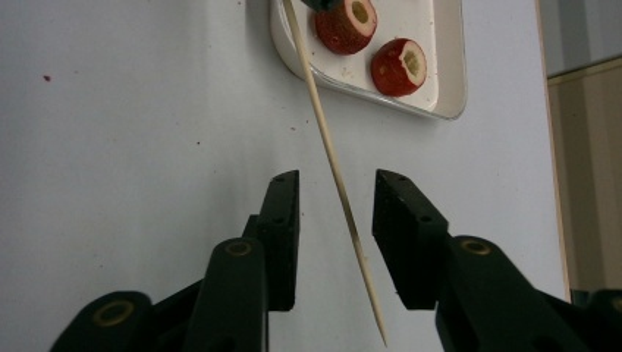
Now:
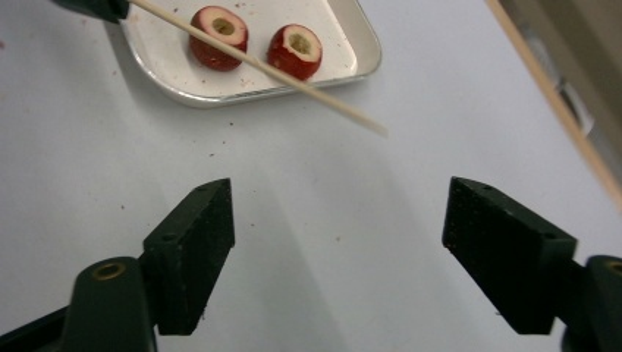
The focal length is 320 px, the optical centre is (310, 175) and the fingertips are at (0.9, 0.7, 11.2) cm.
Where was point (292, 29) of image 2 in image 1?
[412, 45]
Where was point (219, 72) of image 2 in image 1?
[329, 52]
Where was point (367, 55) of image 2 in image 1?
[451, 99]
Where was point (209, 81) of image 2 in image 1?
[316, 55]
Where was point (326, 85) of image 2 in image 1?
[413, 112]
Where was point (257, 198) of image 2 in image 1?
[315, 190]
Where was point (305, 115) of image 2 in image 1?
[381, 129]
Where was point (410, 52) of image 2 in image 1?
[478, 112]
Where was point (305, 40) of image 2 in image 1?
[416, 61]
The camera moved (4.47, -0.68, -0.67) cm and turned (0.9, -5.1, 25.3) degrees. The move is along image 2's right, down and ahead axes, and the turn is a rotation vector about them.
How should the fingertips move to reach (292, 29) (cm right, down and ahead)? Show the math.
In image 1: (412, 45)
Lens distortion: small
With the camera's turn undone = (412, 45) rotated by (-0.9, 5.1, -25.3) degrees = (376, 10)
Parallax in x = 376 - 292 = 84 px
Pixels from centre = 376 - 310 = 66 px
Depth = (focal length × move right - pixels from centre × move ahead) / parallax = (320 × 4.47 - 66 × (-0.67)) / 84 = (1430.4 - (-44.22)) / 84 = 1474.62 / 84 = 17.6 cm
Right of the camera = (x - centre x) × depth / focal length = (292 - 310) × 17.6 / 320 = -1.0 cm
Down from the camera = (y - centre y) × depth / focal length = (29 - 175) × 17.6 / 320 = -8.0 cm
From the fingertips = (right, down, depth) - fingertips = (-1.0, -8.0, 17.6) - (0.9, 0.7, 11.2) = (-1.9, -8.7, 6.4) cm
Is that point where the fingertips would close? no
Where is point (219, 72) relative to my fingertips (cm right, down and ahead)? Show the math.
In image 1: (329, 52)
Lens distortion: small
With the camera's turn undone = (329, 52) rotated by (-0.9, 5.1, -25.3) degrees = (303, 55)
Parallax in x = 303 - 219 = 84 px
Pixels from centre = 303 - 310 = -7 px
Depth = (focal length × move right - pixels from centre × move ahead) / parallax = (320 × 4.47 - (-7) × (-0.67)) / 84 = (1430.4 - 4.69) / 84 = 1425.71 / 84 = 17.0 cm
Right of the camera = (x - centre x) × depth / focal length = (219 - 310) × 17.0 / 320 = -4.8 cm
Down from the camera = (y - centre y) × depth / focal length = (72 - 175) × 17.0 / 320 = -5.5 cm
From the fingertips = (right, down, depth) - fingertips = (-4.8, -5.5, 17.0) - (0.9, 0.7, 11.2) = (-5.7, -6.2, 5.8) cm
Is that point where the fingertips would close? no
